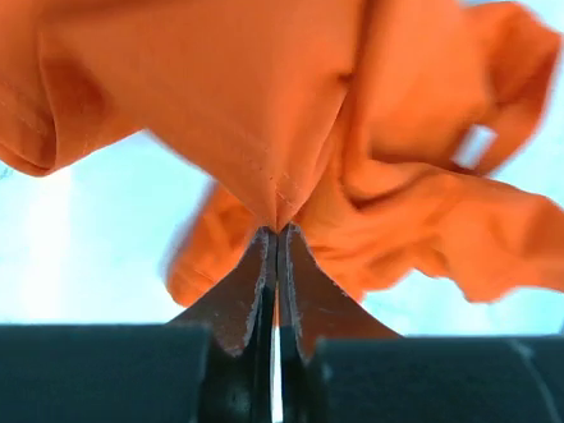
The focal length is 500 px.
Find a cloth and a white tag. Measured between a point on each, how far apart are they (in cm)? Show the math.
Cloth: pixel (267, 18), depth ≈ 20.4 cm
White tag: pixel (481, 137), depth ≈ 29.8 cm
Offset in the image plane ≈ 13.1 cm
Depth offset = 29.8 - 20.4 = 9.4 cm
Distance = sqrt(offset in the image plane^2 + depth offset^2) = sqrt(13.1^2 + 9.4^2) = 16.1 cm
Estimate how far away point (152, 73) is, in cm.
18.4
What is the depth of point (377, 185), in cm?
25.4
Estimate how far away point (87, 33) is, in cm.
17.5
